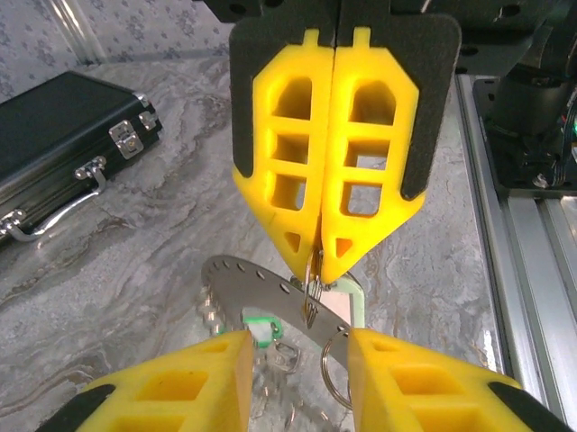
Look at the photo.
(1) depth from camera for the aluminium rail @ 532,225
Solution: 295 millimetres
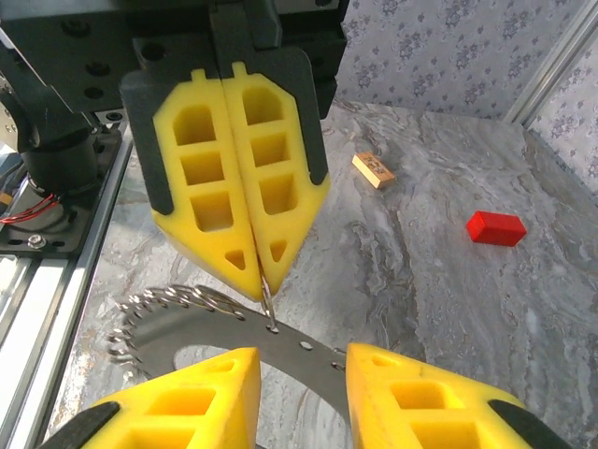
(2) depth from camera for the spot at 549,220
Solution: 532 millimetres
